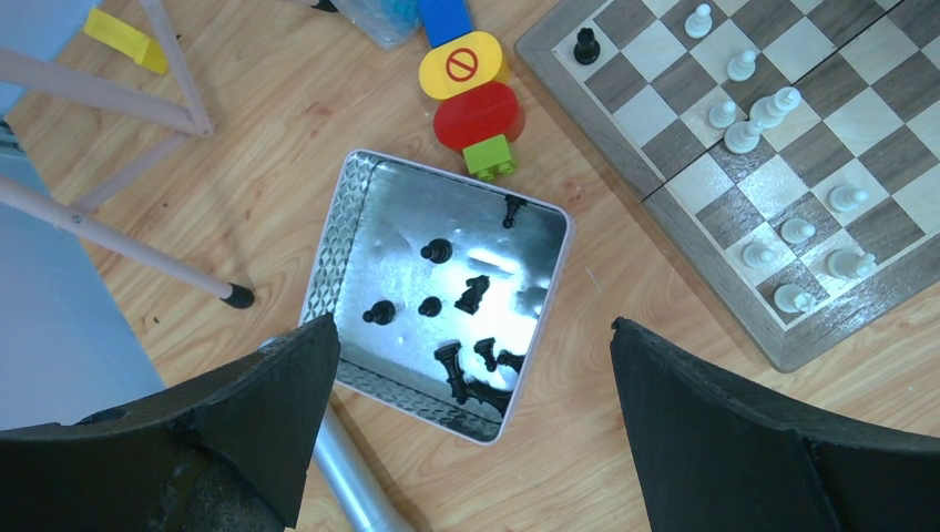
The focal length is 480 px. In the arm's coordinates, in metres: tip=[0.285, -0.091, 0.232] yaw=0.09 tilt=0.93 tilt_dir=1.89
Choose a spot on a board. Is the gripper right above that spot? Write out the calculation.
Board: at (852, 50)
Going straight down, the gripper lands at: (550, 298)
Gap right in the picture ~ 0.178 m
Gap up in the picture ~ 0.154 m
Picture right, in the arm's axes = (cos(yaw), sin(yaw)) = (cos(0.09), sin(0.09)) = (0.996, 0.090)
Picture up, in the arm's axes = (-sin(yaw), cos(yaw)) = (-0.090, 0.996)
Move = gap right * picture right + gap up * picture up = 0.178 * (0.996, 0.090) + 0.154 * (-0.090, 0.996) = (0.163, 0.169) m
New position = tip + move = (0.285, -0.091) + (0.163, 0.169) = (0.448, 0.078) m
Distance to move = sqrt(0.163**2 + 0.169**2) = 0.235 m
Lined up (within 0.02 m)? 0.235 >= 0.02, so no
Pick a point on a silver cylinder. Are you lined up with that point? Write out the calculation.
Silver cylinder: at (360, 493)
Going straight down, the gripper lands at: (550, 298)
Gap right in the picture ~ -0.147 m
Gap up in the picture ~ -0.157 m
Picture right, in the arm's axes = (cos(yaw), sin(yaw)) = (cos(0.09), sin(0.09)) = (0.996, 0.090)
Picture up, in the arm's axes = (-sin(yaw), cos(yaw)) = (-0.090, 0.996)
Move = gap right * picture right + gap up * picture up = -0.147 * (0.996, 0.090) + (-0.157) * (-0.090, 0.996) = (-0.132, -0.170) m
New position = tip + move = (0.285, -0.091) + (-0.132, -0.170) = (0.153, -0.261) m
Distance to move = sqrt((-0.132)**2 + (-0.170)**2) = 0.215 m
Lined up (within 0.02 m)? 0.215 >= 0.02, so no
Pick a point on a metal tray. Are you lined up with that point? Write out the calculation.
Metal tray: at (406, 204)
Going straight down, the gripper lands at: (550, 298)
Gap right in the picture ~ -0.121 m
Gap up in the picture ~ 0.070 m
Picture right, in the arm's axes = (cos(yaw), sin(yaw)) = (cos(0.09), sin(0.09)) = (0.996, 0.090)
Picture up, in the arm's axes = (-sin(yaw), cos(yaw)) = (-0.090, 0.996)
Move = gap right * picture right + gap up * picture up = -0.121 * (0.996, 0.090) + 0.070 * (-0.090, 0.996) = (-0.127, 0.059) m
New position = tip + move = (0.285, -0.091) + (-0.127, 0.059) = (0.158, -0.032) m
Distance to move = sqrt((-0.127)**2 + 0.059**2) = 0.140 m
Lined up (within 0.02 m)? 0.140 >= 0.02, so no
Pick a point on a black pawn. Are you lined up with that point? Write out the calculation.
Black pawn: at (589, 47)
Going straight down, the gripper lands at: (550, 298)
Gap right in the picture ~ 0.023 m
Gap up in the picture ~ 0.163 m
Picture right, in the arm's axes = (cos(yaw), sin(yaw)) = (cos(0.09), sin(0.09)) = (0.996, 0.090)
Picture up, in the arm's axes = (-sin(yaw), cos(yaw)) = (-0.090, 0.996)
Move = gap right * picture right + gap up * picture up = 0.023 * (0.996, 0.090) + 0.163 * (-0.090, 0.996) = (0.008, 0.164) m
New position = tip + move = (0.285, -0.091) + (0.008, 0.164) = (0.293, 0.073) m
Distance to move = sqrt(0.008**2 + 0.164**2) = 0.164 m
Lined up (within 0.02 m)? 0.164 >= 0.02, so no
